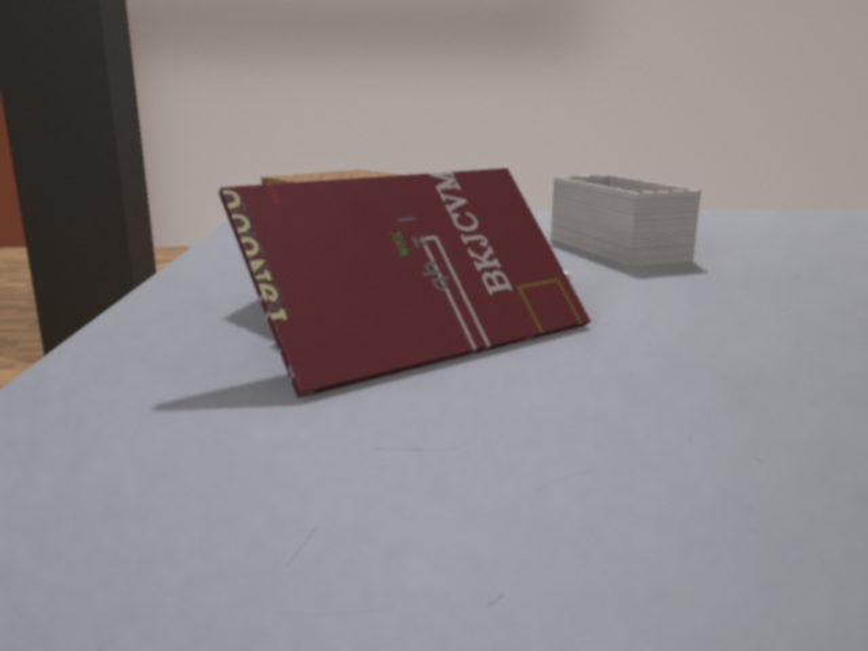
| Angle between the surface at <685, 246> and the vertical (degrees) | 0° |
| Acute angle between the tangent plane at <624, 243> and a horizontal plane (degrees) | 90° |
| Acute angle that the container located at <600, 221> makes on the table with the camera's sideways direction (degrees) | 70° |
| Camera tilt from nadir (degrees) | 73° |
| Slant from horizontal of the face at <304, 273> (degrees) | 47° |
